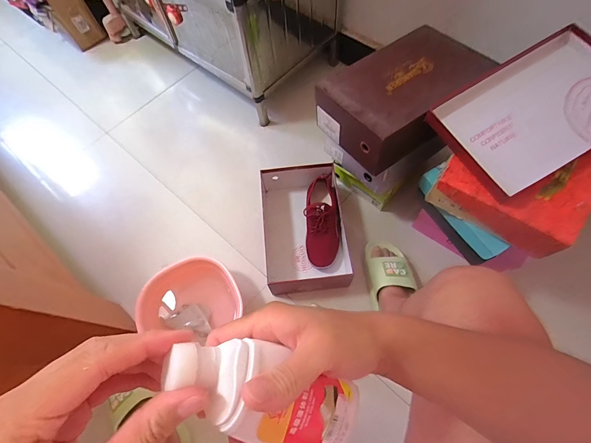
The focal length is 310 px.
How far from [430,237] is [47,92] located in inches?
59.28

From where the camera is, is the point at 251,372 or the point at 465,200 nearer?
the point at 251,372

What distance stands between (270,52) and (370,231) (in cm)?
61.1

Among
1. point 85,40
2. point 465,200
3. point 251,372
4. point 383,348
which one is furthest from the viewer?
point 85,40

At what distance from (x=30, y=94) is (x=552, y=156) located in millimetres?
1732

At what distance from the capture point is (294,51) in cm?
99.4

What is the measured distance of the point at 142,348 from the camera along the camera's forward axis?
0.15 metres

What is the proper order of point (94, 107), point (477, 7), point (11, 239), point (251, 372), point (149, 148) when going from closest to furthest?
point (251, 372) → point (11, 239) → point (477, 7) → point (149, 148) → point (94, 107)

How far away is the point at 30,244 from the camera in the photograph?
0.70 meters

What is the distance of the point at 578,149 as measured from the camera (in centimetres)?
60.6

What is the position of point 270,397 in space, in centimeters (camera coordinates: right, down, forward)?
(-1.3, 8.9, 15.6)

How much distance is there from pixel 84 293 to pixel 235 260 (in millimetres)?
359

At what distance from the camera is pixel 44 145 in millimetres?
1083

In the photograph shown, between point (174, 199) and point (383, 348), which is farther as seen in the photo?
point (174, 199)

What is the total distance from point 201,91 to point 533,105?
3.578 ft

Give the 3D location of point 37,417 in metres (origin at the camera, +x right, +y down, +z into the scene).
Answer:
(-0.103, 0.079, 0.124)

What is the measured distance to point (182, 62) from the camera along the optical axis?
1287 millimetres

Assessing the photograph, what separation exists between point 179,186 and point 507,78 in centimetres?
90.2

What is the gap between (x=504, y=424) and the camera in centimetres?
22.3

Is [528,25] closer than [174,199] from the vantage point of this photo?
Yes

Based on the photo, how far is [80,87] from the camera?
1.23 meters

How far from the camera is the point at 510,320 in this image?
0.932ft

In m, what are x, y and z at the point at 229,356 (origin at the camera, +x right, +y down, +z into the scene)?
(-0.036, 0.075, 0.170)
